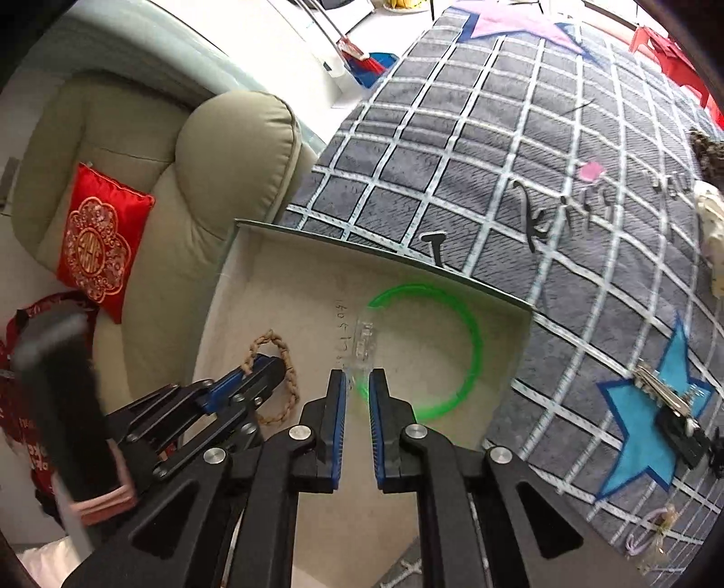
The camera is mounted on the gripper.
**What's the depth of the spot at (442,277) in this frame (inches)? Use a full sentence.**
The distance from the camera to the spot at (442,277) is 5.3 in.

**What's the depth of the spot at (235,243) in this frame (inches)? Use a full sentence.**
The distance from the camera to the spot at (235,243) is 8.0 in.

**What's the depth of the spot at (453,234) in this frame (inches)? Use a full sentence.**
The distance from the camera to the spot at (453,234) is 6.3 in.

